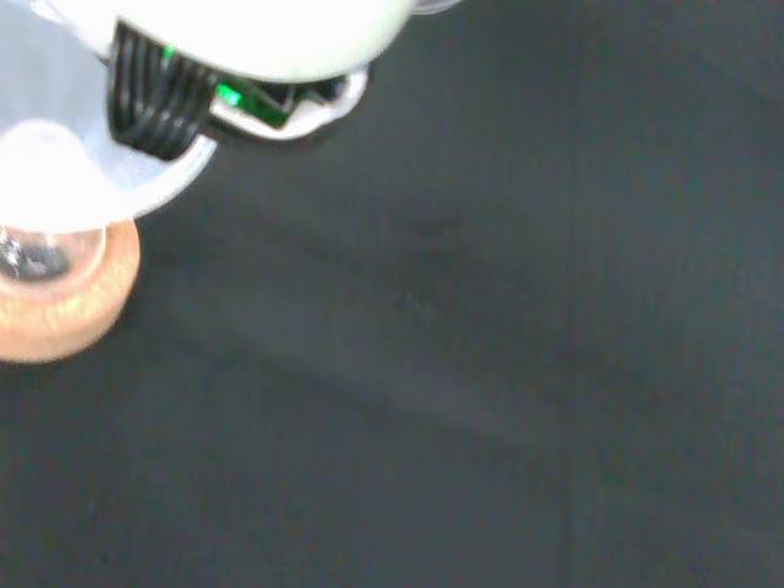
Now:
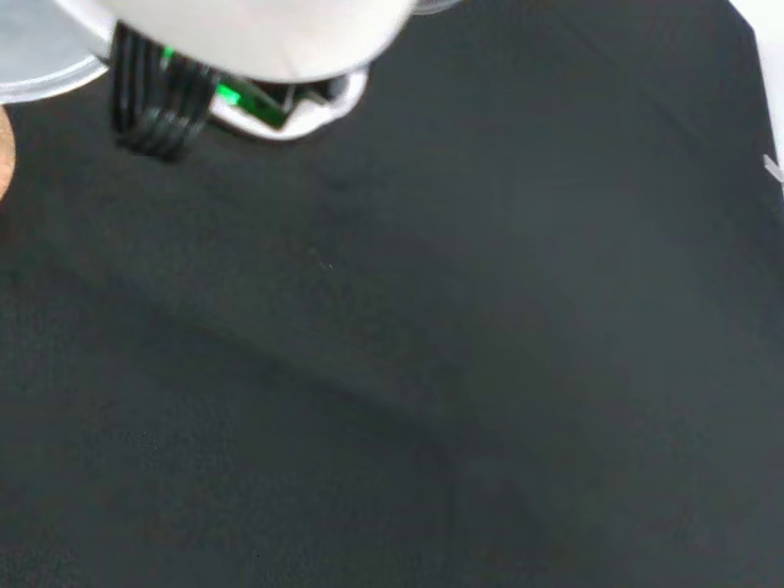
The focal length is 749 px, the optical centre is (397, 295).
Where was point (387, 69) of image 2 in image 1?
[465, 114]
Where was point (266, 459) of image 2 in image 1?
[382, 492]
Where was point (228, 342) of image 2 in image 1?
[337, 388]
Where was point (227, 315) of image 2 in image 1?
[334, 363]
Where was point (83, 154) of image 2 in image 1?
[199, 237]
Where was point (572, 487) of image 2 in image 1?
[699, 501]
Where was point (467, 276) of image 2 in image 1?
[564, 300]
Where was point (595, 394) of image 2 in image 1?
[715, 404]
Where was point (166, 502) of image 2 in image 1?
[296, 537]
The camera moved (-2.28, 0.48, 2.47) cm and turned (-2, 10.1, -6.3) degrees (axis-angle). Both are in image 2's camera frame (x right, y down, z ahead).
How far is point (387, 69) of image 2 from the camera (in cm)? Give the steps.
Same point in image 1: (465, 114)
Lens distortion: small
Without the rotation = (465, 114) rotated by (2, -10.1, 6.3) degrees = (354, 88)
Shift in x = 354 − 387 = -33 px
Pixels from centre = 354 − 397 = -43 px
Depth = (focal length × move right − pixels from centre × move ahead) ÷ shift = (749 × (-2.28) − (-43) × 2.47) ÷ (-33) = (-1707.72 − (-106.21)) ÷ (-33) = -1601.51 ÷ (-33) = 48.5 cm
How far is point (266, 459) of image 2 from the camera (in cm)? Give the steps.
Same point in image 1: (382, 492)
Lens distortion: small
Without the rotation = (382, 492) rotated by (2, -10.1, 6.3) degrees = (228, 458)
Shift in x = 228 − 266 = -38 px
Pixels from centre = 228 − 397 = -169 px
Depth = (focal length × move right − pixels from centre × move ahead) ÷ shift = (749 × (-2.28) − (-169) × 2.47) ÷ (-38) = (-1707.72 − (-417.43)) ÷ (-38) = -1290.29 ÷ (-38) = 34.0 cm
